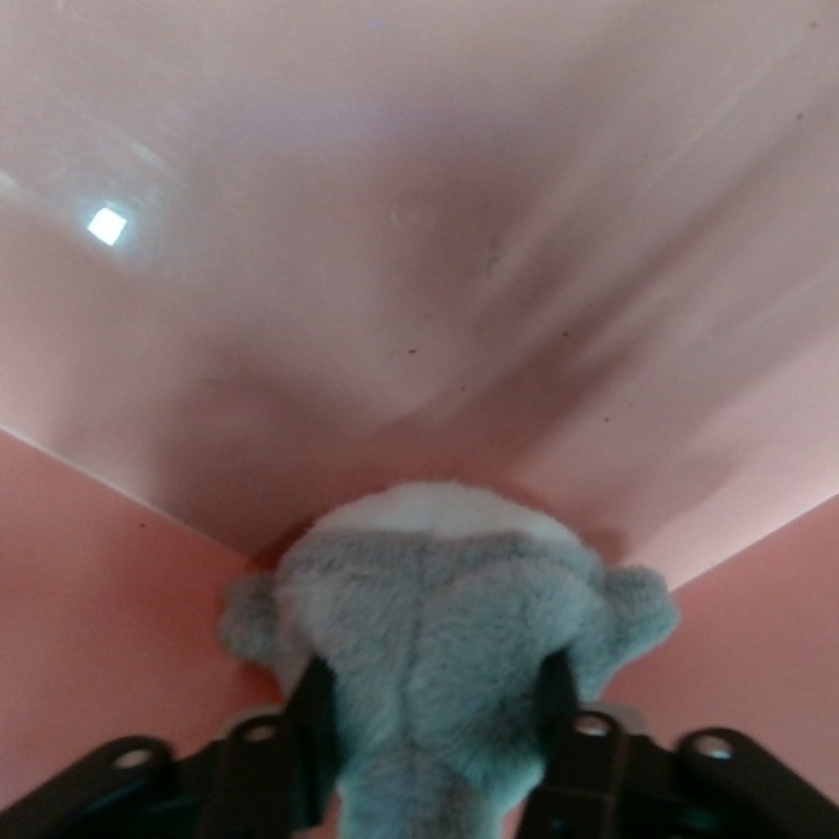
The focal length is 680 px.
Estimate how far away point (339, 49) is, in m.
0.120
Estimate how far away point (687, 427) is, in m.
0.182
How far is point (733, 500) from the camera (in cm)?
20.2
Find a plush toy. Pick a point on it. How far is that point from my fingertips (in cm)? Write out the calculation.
Where the fingertips would meet: pixel (441, 668), depth: about 16.4 cm
Plush toy: pixel (434, 593), depth: about 14.0 cm
Forward = object depth - fingertip depth = 14.0 - 16.4 = -2.4 cm
Right of the fingertips: about 0.0 cm
Down from the fingertips: about -2.4 cm
Straight-line distance = sqrt(forward^2 + right^2 + down^2) = sqrt((-2.4)^2 + 0.0^2 + (-2.4)^2) = 3.4 cm
